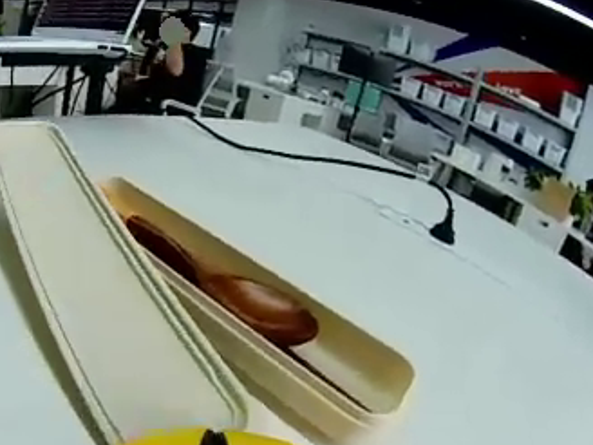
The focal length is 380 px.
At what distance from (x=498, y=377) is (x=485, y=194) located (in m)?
3.47

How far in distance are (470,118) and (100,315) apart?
191.32 inches

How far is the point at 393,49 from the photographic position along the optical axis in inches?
181.64

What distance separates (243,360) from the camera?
5.90 inches

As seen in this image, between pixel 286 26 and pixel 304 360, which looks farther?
pixel 286 26

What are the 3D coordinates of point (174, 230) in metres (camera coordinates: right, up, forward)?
(-0.074, -0.005, 0.226)

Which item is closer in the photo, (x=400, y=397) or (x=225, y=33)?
(x=400, y=397)

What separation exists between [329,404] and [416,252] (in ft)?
0.98

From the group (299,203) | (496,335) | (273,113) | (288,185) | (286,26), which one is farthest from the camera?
(286,26)

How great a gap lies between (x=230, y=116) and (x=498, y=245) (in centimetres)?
340.5

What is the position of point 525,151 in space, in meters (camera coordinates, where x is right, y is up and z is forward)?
(2.755, 0.881, 3.911)

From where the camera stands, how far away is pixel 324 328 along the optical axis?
181 mm

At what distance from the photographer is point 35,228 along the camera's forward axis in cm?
14.8

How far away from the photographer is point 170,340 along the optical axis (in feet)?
0.44

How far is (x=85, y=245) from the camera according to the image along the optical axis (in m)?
0.15

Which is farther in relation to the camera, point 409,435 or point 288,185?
point 288,185

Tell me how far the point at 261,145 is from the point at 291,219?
0.33 metres

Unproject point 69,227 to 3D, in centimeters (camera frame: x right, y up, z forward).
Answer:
(-10.6, -0.1, 15.7)

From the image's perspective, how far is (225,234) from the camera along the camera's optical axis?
0.28m

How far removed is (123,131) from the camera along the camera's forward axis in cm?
49.7

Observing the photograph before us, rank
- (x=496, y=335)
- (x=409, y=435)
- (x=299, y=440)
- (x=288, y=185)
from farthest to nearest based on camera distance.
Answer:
(x=288, y=185)
(x=496, y=335)
(x=409, y=435)
(x=299, y=440)

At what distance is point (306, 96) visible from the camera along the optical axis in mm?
4130

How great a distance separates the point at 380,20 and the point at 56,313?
556.7 centimetres
